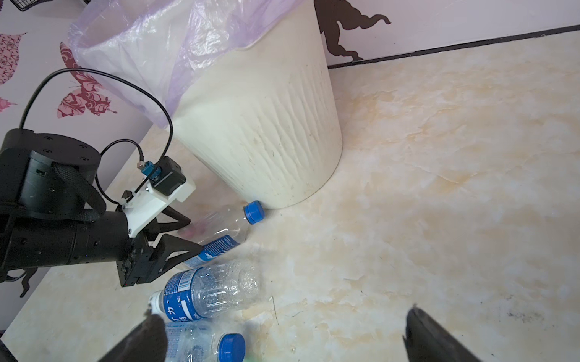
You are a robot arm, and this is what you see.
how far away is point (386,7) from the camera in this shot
49.4cm
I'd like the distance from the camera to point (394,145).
40.6cm
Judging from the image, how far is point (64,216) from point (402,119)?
46.5cm
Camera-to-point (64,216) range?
25.2cm
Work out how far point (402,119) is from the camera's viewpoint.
42.8cm
